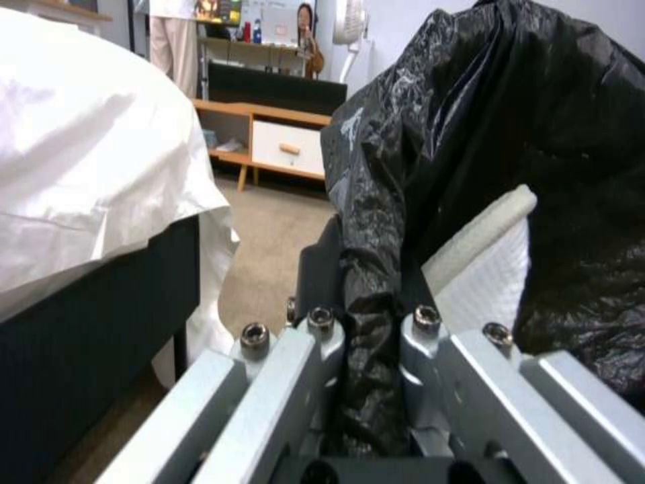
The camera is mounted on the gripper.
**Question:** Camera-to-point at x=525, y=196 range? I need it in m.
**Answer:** 0.142 meters

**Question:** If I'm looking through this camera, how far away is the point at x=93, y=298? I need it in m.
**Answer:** 0.428 meters

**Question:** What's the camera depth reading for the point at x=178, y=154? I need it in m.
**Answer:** 0.529 meters

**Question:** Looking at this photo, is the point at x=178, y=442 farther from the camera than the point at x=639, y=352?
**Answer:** No

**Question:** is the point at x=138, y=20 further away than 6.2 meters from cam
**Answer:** No

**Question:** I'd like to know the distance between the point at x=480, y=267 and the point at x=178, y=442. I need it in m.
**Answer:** 0.121 meters

